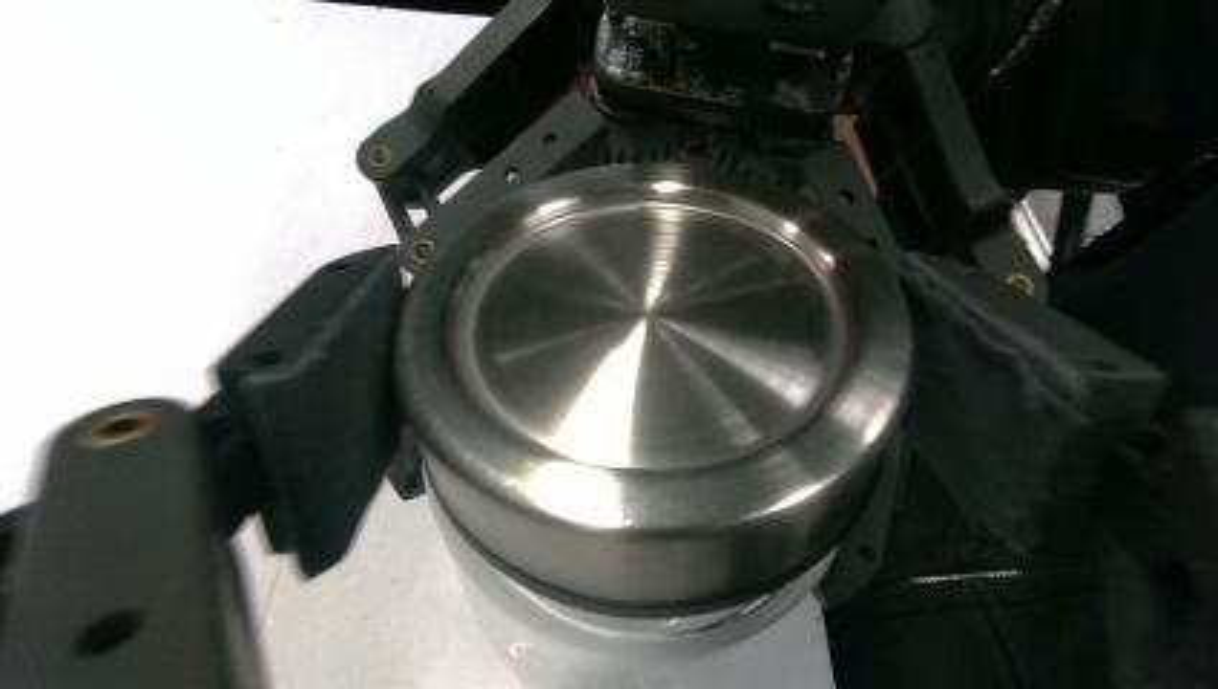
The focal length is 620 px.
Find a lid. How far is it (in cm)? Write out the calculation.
Location: (653, 351)
Endpoints: (403, 390), (903, 390)
Size in the image = 903 - 403 = 500 px
Actual size ≈ 6.2 cm
Distance = focal length * actual size / size in the image = 620 * 6.2 / 500 = 7.7 cm
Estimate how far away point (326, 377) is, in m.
0.073
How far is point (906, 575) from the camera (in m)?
0.266
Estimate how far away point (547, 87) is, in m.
0.132
